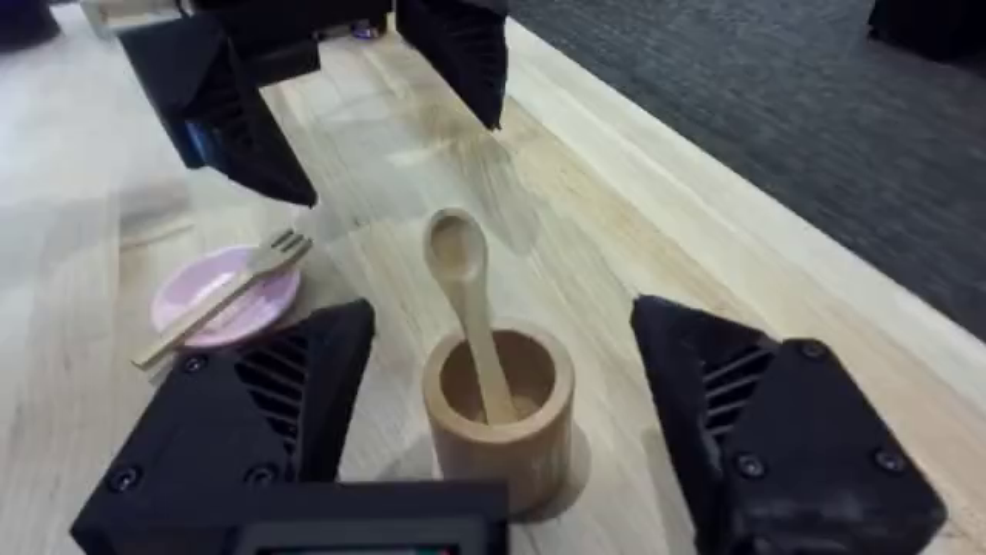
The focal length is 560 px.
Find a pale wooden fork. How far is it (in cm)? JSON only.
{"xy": [285, 247], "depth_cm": 33.6}
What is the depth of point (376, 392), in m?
0.279
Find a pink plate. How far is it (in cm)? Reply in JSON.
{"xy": [201, 278], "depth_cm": 33.4}
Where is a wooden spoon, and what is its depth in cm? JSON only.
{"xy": [453, 238], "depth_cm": 23.0}
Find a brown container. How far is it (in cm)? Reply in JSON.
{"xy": [515, 452], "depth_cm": 19.8}
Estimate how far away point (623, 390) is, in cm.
27.3
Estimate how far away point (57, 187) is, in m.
0.422
